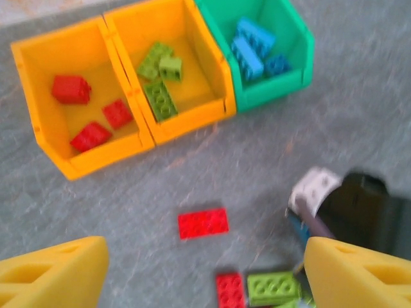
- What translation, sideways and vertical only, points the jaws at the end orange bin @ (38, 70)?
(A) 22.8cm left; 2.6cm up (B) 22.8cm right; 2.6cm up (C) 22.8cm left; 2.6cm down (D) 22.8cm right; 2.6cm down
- A
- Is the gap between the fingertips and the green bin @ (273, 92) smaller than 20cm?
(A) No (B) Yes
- A
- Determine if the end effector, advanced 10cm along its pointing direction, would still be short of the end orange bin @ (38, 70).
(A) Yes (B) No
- A
